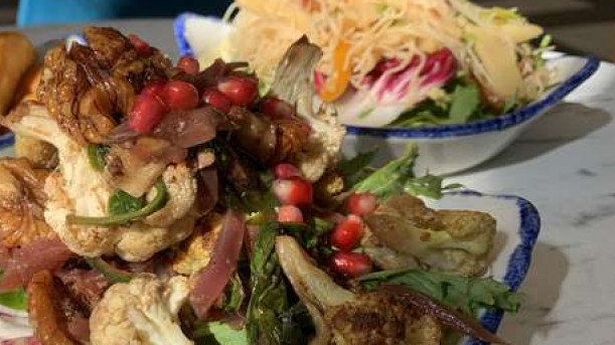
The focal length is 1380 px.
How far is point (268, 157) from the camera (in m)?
0.444
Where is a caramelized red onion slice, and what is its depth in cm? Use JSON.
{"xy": [444, 314], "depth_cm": 41.0}
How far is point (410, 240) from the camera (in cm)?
44.8
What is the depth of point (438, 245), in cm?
44.9
